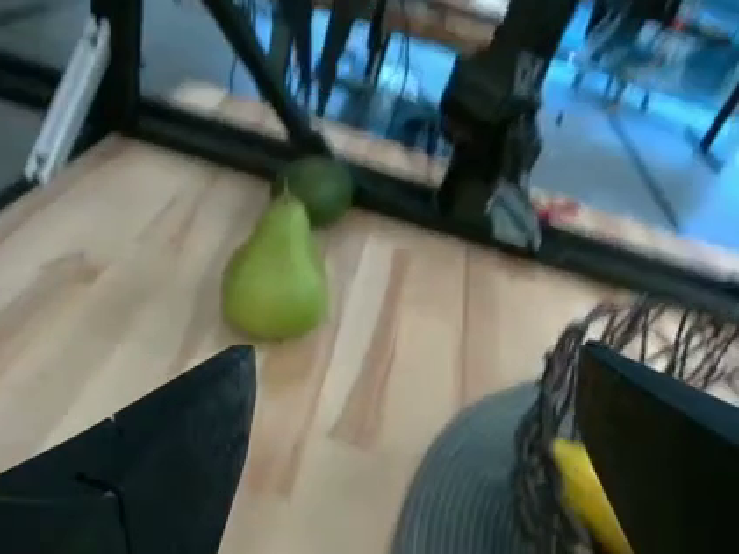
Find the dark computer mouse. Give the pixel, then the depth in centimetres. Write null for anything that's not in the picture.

null

